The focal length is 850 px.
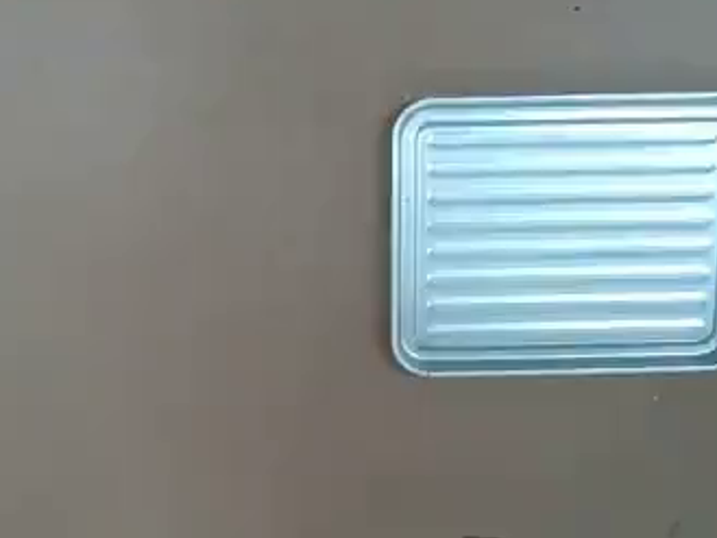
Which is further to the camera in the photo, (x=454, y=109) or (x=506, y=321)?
(x=506, y=321)

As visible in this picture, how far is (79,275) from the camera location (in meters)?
0.60

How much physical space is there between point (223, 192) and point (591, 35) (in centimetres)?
27.7

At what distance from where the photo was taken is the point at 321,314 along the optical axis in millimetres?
620

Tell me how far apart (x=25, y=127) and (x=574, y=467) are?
0.48m

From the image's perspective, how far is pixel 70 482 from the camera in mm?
624

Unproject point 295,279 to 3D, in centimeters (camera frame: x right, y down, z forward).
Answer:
(-4.7, 0.8, 61.3)

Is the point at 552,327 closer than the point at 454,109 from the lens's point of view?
No

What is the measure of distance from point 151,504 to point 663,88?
48.0cm

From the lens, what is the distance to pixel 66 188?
1.924 ft

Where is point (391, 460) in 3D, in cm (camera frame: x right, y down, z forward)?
(2.3, 14.5, 64.4)

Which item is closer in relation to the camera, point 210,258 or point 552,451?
point 210,258

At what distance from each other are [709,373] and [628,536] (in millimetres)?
140

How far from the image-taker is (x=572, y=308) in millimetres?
634

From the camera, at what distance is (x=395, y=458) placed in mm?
644

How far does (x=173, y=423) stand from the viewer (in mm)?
623

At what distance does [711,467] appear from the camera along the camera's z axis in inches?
26.33

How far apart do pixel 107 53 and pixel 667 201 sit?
0.41m

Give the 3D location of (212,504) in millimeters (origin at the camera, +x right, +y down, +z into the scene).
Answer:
(-112, 180, 637)

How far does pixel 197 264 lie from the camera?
1.984 ft

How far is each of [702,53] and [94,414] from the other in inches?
19.92
